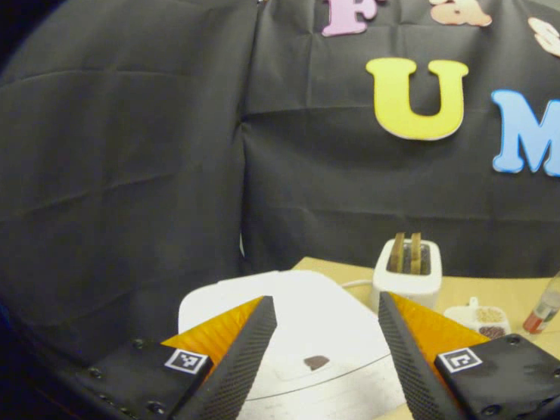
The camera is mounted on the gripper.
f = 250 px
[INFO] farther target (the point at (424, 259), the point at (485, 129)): the point at (485, 129)
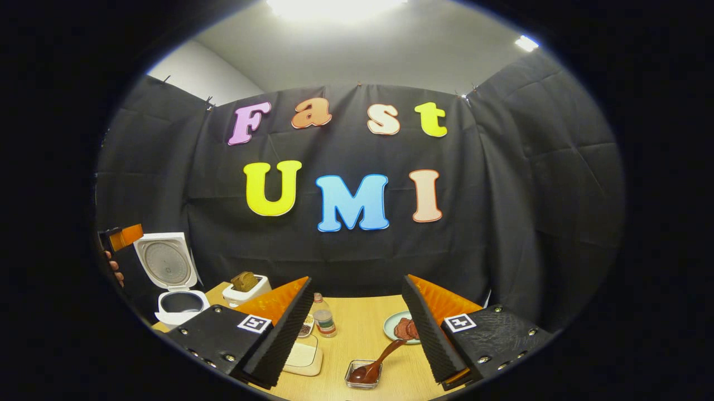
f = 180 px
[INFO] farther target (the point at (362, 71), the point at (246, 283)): the point at (362, 71)
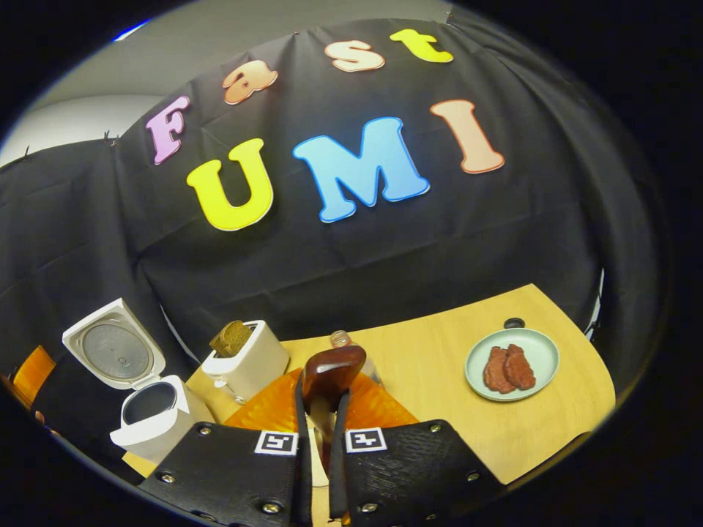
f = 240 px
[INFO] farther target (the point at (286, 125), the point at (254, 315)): the point at (254, 315)
